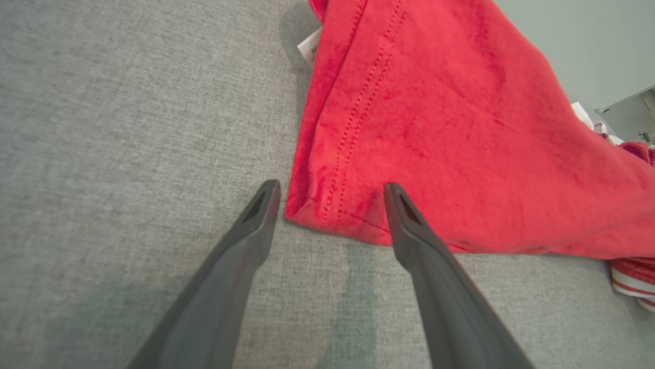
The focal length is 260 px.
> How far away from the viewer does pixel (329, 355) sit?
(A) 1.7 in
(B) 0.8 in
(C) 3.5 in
C
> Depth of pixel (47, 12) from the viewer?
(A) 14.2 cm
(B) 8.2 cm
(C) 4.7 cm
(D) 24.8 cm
B
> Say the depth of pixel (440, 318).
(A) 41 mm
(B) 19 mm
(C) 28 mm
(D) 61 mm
D
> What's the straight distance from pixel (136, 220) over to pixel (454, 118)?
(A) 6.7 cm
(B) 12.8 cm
B
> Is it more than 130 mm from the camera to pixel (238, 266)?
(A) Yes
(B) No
B
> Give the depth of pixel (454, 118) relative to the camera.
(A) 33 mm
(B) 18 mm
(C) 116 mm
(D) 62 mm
C
